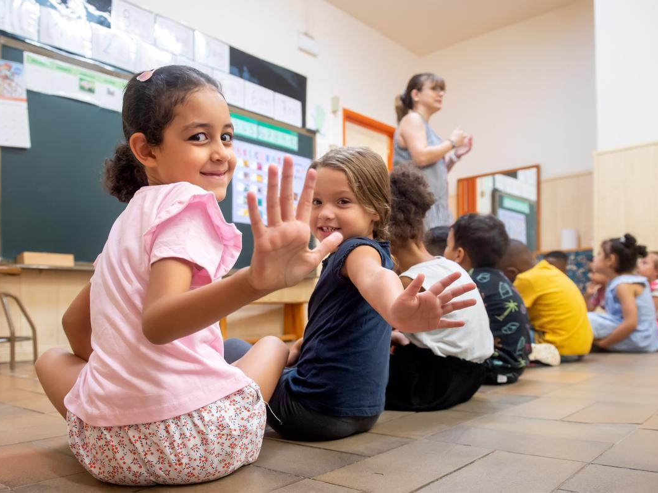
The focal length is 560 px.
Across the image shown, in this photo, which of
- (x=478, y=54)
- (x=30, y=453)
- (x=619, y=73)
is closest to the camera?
(x=30, y=453)

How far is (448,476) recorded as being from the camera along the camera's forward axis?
1.07 m

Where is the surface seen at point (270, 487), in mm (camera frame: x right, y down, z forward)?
(-103, 428, 998)

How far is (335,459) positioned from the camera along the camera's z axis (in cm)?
118

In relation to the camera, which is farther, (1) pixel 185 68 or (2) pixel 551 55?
(2) pixel 551 55

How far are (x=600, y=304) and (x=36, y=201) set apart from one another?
400 centimetres

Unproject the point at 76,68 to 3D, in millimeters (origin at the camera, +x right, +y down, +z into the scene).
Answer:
(-1533, -1079, 3430)

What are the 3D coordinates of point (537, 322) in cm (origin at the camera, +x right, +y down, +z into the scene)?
(113, 41, 305)

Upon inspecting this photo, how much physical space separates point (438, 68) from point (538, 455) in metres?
6.18

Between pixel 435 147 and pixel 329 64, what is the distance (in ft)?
9.64

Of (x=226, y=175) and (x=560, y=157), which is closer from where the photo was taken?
(x=226, y=175)

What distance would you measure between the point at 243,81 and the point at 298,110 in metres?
0.62

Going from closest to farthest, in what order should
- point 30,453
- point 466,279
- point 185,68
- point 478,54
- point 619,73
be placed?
point 185,68 → point 30,453 → point 466,279 → point 619,73 → point 478,54

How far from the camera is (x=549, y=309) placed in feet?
9.75

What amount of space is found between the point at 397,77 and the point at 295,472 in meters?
5.91

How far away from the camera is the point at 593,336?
3616mm

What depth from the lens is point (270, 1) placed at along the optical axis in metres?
4.86

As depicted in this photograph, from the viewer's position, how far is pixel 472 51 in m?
6.47

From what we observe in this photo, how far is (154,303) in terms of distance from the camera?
0.78 meters

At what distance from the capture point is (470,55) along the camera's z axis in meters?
6.47

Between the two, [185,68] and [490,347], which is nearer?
[185,68]

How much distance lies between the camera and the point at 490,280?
2305 millimetres

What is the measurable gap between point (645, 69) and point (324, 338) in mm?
4853
